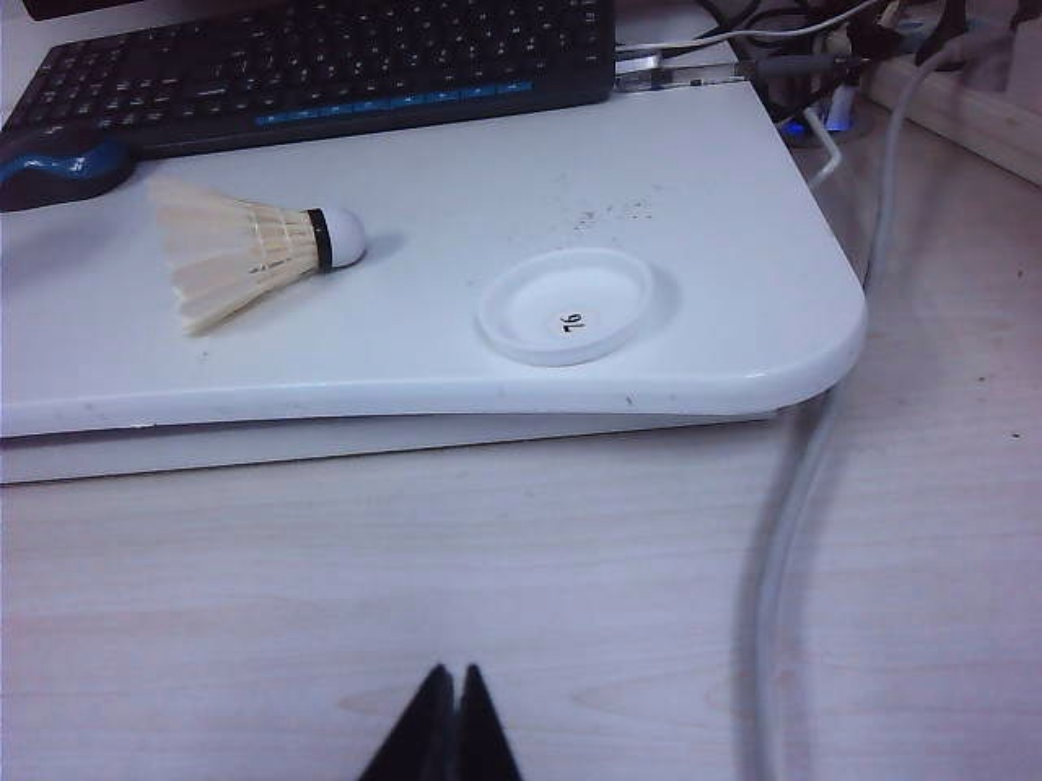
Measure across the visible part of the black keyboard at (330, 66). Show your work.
Actual size ≈ 43.0 cm
Opposite edges: (16, 104), (614, 33)
Apparent size = √((614 - 16)² + (104 - 33)²) = 602 px
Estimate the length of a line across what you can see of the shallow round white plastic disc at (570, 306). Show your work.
Actual size ≈ 7.1 cm
Opposite edges: (481, 332), (658, 282)
Apparent size = √((658 - 481)² + (332 - 282)²) = 184 px
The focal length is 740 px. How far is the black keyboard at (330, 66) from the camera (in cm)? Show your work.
Distance from the camera = focal length × actual size / apparent size = 740 × 43.0 / 602 = 52.9 cm
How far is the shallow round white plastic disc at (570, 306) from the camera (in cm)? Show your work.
Distance from the camera = focal length × actual size / apparent size = 740 × 7.1 / 184 = 28.6 cm
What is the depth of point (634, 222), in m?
0.341
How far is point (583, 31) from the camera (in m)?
0.476
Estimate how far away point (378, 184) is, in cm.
41.2
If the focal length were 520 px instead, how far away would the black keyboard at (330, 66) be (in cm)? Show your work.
Distance from the camera = focal length × actual size / apparent size = 520 × 43.0 / 602 = 37.1 cm
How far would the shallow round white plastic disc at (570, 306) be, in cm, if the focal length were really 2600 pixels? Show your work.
Distance from the camera = focal length × actual size / apparent size = 2600 × 7.1 / 184 = 100.3 cm
